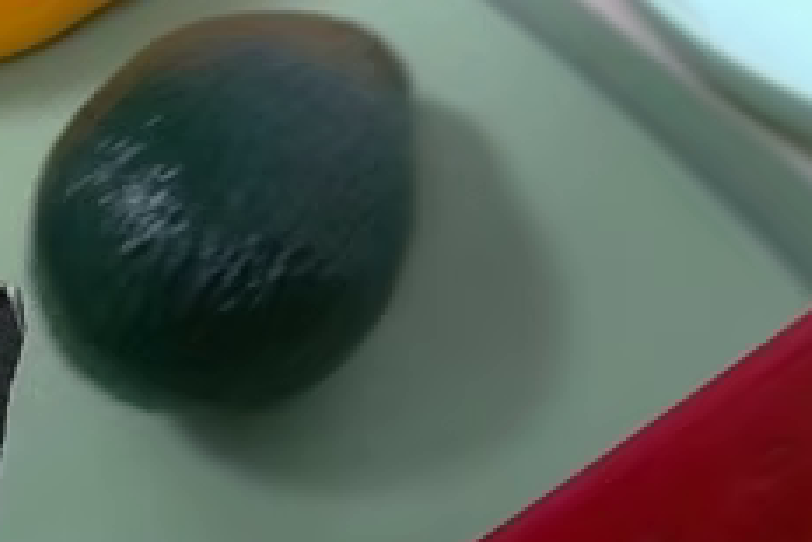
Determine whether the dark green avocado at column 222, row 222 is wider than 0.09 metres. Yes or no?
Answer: no
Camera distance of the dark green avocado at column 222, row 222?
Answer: The distance between the lens and the dark green avocado at column 222, row 222 is 0.191 metres.
